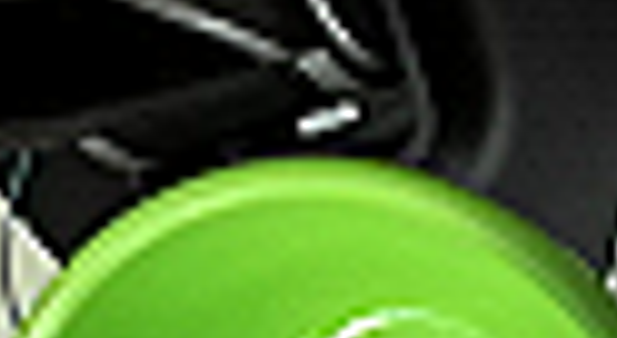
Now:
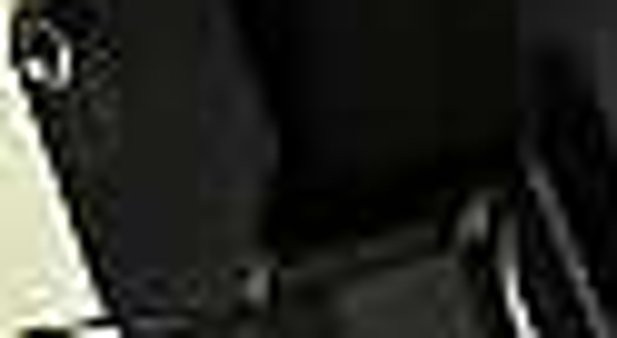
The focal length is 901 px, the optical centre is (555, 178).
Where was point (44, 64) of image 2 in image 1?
out of view
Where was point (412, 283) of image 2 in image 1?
out of view
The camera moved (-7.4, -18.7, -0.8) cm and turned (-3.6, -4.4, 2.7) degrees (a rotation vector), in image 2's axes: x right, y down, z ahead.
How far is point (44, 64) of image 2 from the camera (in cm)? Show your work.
In image 1: out of view, so can't triangulate
Depth ≈ 63.7 cm
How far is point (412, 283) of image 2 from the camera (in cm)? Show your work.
In image 1: out of view, so can't triangulate
Depth ≈ 41.9 cm
